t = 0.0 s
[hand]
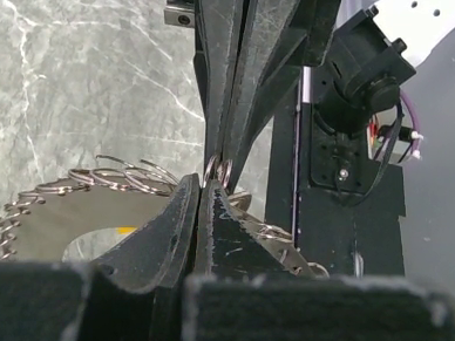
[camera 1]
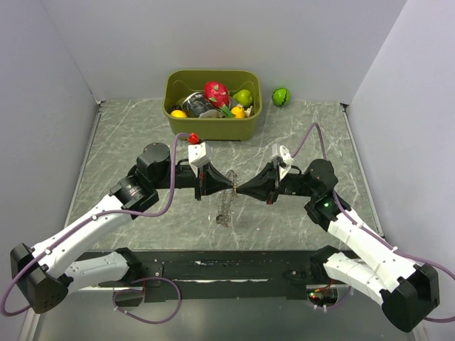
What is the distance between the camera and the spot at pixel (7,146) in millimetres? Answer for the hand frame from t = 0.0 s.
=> That's 477 mm.
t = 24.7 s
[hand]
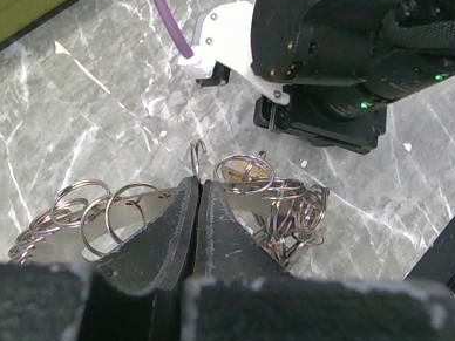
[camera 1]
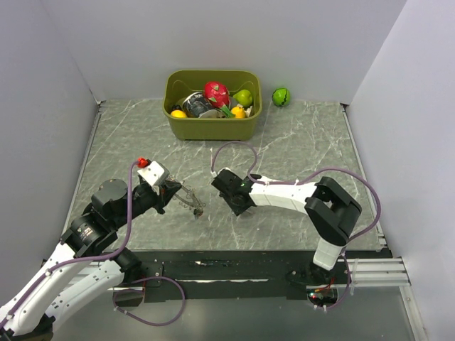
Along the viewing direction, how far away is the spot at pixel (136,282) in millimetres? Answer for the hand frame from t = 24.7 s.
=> Estimated at 72 mm.
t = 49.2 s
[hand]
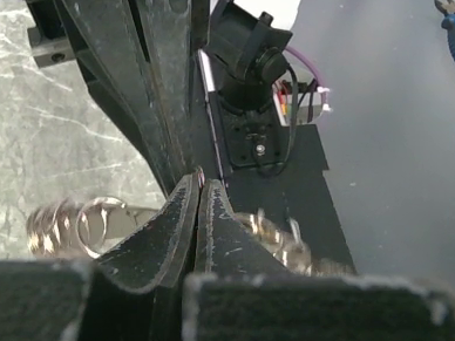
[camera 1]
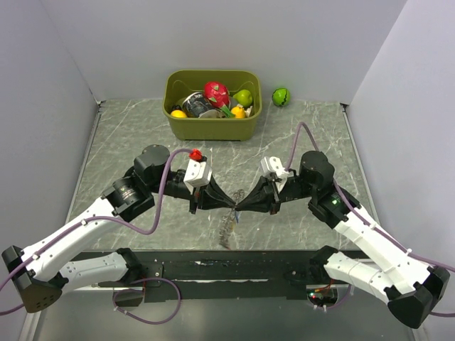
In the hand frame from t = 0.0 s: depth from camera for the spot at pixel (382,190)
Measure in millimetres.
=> About 528 mm from the camera.
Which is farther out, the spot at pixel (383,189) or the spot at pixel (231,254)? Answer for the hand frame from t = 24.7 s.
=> The spot at pixel (383,189) is more distant.
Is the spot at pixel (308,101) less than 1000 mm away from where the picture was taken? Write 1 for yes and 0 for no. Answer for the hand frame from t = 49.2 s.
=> 1
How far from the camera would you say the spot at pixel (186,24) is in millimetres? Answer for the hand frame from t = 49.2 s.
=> Somewhere near 152 mm.
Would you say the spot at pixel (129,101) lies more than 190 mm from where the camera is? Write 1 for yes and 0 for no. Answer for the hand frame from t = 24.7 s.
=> 1
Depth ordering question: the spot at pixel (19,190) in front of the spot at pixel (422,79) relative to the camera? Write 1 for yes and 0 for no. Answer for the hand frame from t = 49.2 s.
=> 1
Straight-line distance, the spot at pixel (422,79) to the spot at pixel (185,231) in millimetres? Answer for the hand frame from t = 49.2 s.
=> About 602 mm apart.
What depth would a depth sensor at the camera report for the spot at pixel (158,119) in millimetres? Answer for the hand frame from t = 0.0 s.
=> Depth: 527 mm.
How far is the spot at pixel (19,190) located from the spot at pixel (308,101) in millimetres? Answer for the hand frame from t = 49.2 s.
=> Best guess: 358 mm.
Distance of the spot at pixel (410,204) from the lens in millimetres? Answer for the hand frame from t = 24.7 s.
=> 435 mm from the camera.
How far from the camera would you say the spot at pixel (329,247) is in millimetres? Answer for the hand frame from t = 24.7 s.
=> 418 mm, roughly.
